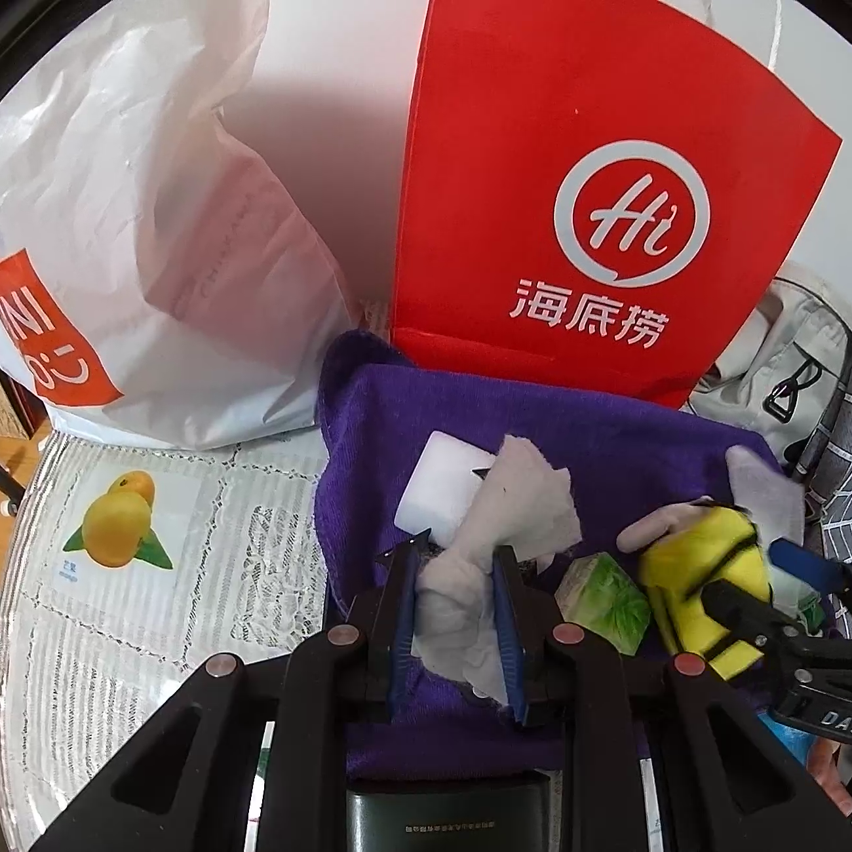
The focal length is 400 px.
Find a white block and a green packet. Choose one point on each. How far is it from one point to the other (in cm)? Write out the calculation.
White block: at (443, 485), depth ≈ 19.3 cm
Green packet: at (603, 600), depth ≈ 18.0 cm
Offset across the image ≈ 9.7 cm
Depth offset = 19.3 − 18.0 = 1.3 cm
Total distance = √(offset across the image² + depth offset²) = √(9.7² + 1.3²) = 9.8 cm
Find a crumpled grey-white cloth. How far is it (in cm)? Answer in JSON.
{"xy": [525, 499], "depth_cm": 12.9}
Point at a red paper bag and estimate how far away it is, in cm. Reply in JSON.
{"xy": [590, 197], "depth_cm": 15.2}
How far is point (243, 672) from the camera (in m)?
0.06
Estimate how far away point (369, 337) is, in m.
0.23
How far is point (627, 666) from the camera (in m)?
0.07
